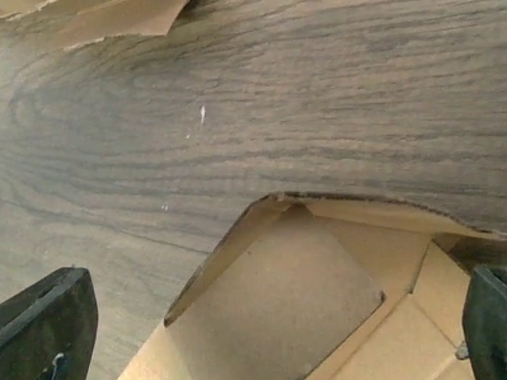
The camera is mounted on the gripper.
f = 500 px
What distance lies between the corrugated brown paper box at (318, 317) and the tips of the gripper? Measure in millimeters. 10mm.
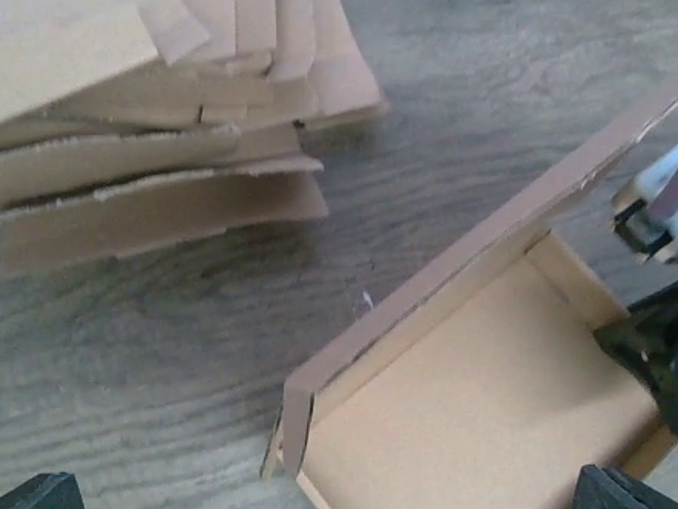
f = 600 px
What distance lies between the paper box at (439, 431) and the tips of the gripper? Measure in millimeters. 252mm.
